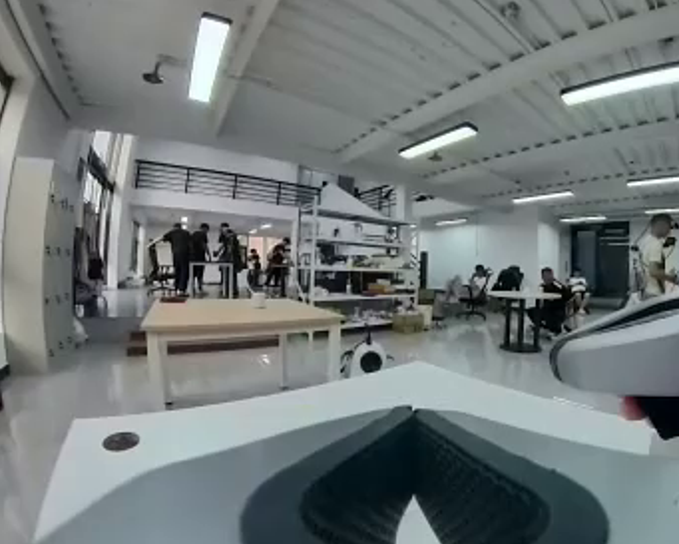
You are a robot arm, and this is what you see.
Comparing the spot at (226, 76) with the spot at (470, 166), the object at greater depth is the spot at (470, 166).
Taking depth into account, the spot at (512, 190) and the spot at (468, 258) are 1.54 metres apart.
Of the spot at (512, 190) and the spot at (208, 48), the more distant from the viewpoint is the spot at (512, 190).
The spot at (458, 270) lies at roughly 5.45 metres from the camera.
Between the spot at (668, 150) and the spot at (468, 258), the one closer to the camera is the spot at (668, 150).
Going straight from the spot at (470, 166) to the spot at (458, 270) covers 2.01 metres.
